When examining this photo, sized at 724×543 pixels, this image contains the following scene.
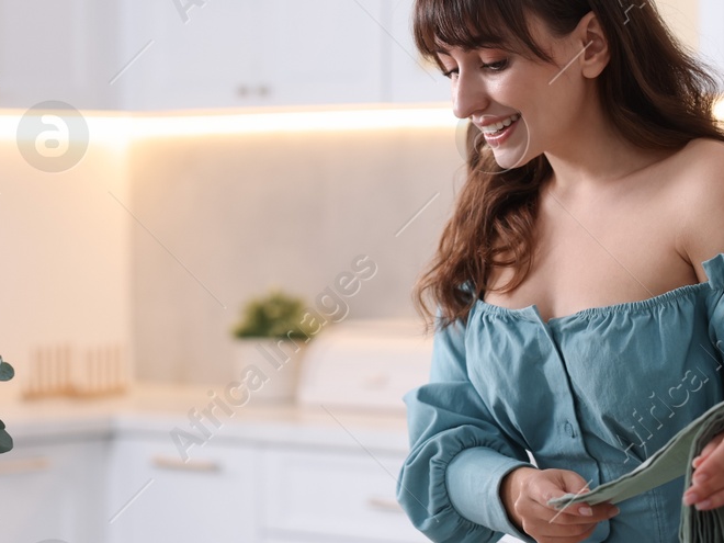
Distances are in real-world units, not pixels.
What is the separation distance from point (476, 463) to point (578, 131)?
332mm

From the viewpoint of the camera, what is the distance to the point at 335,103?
3916 mm

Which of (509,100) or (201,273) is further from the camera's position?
(201,273)

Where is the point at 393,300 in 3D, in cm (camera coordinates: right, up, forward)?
(7, -6, 417)

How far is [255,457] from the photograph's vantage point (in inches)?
146

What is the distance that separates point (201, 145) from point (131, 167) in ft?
0.89

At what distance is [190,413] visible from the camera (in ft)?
13.0

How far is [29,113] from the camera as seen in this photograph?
4.31 metres

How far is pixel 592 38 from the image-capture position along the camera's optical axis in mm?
1754

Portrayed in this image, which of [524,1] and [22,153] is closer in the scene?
[524,1]

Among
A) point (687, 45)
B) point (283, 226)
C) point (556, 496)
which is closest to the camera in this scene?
point (556, 496)

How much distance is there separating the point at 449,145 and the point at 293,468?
84 centimetres

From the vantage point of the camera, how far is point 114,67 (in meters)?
4.30

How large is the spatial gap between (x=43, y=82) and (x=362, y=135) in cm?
72

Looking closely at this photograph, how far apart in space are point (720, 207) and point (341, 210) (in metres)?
2.58

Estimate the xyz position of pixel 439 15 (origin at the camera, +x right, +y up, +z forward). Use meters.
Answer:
(0.07, 0.23, 1.74)

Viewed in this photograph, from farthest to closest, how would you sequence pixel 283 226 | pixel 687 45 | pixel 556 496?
pixel 283 226 → pixel 687 45 → pixel 556 496

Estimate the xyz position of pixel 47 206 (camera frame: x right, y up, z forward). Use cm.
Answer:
(-76, 16, 452)

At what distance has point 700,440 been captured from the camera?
142cm

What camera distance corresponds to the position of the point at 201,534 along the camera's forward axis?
3828mm

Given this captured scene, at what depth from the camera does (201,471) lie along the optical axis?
3.81m

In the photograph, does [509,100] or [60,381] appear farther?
[60,381]

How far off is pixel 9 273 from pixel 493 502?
289cm
